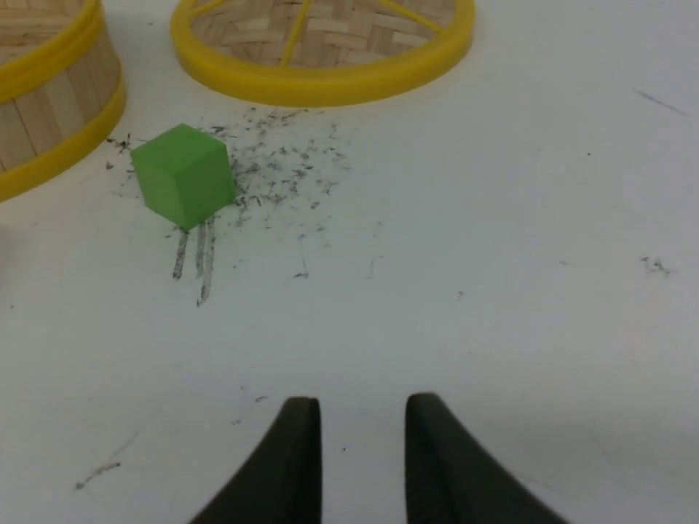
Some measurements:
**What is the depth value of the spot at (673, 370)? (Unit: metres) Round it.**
Approximately 0.26 m.

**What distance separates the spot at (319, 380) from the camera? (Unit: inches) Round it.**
Approximately 10 in.

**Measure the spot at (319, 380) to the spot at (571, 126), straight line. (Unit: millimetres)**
Approximately 231 mm.

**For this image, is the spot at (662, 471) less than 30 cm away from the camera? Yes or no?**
Yes.

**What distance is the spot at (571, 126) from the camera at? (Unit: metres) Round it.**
Approximately 0.39 m.

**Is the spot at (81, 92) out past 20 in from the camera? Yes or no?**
No.

